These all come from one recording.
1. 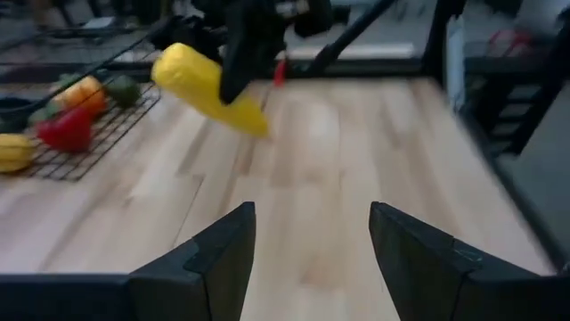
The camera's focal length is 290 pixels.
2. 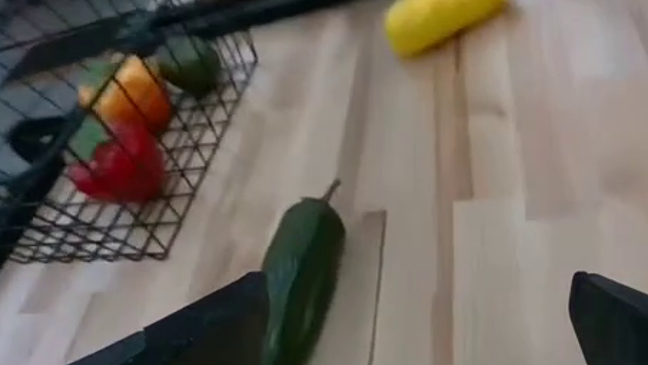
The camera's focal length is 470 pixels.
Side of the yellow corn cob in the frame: right.
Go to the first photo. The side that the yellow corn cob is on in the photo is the left.
